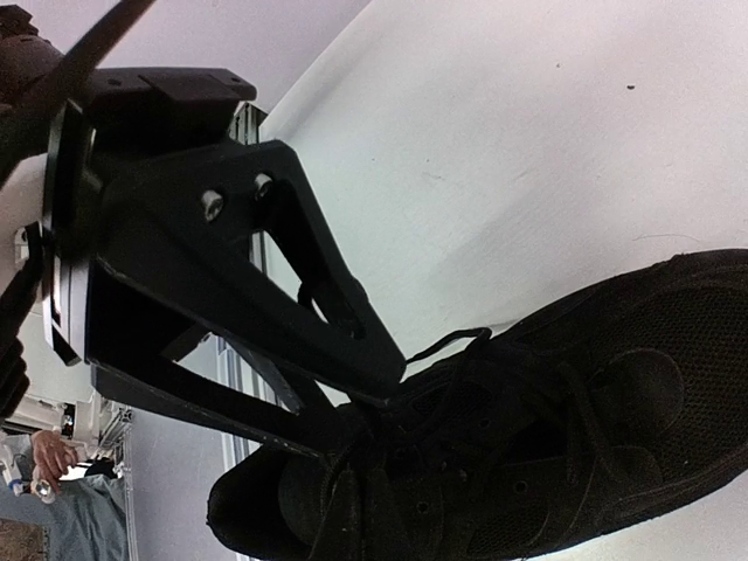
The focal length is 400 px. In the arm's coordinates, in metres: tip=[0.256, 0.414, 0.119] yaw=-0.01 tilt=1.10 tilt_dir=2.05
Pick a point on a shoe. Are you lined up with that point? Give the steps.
Shoe: pixel (575, 426)
Where the gripper would land if it went straight down: (435, 476)
Error right in the picture ≈ 0.040 m
Error up in the picture ≈ 0.010 m
Picture right, in the arm's axes = (cos(yaw), sin(yaw)) = (cos(-0.01), sin(-0.01)) = (1.000, -0.010)
Picture up, in the arm's axes = (-sin(yaw), cos(yaw)) = (0.010, 1.000)
Move = error right · picture right + error up · picture up = 0.040 · (1.000, -0.010) + 0.010 · (0.010, 1.000) = (0.040, 0.010) m
Goal = tip + move = (0.256, 0.414) + (0.040, 0.010) = (0.296, 0.424) m
Length of the move = √(0.040² + 0.010²) = 0.041 m
Lined up (within 0.02 m)? 0.041 ≥ 0.02, so no
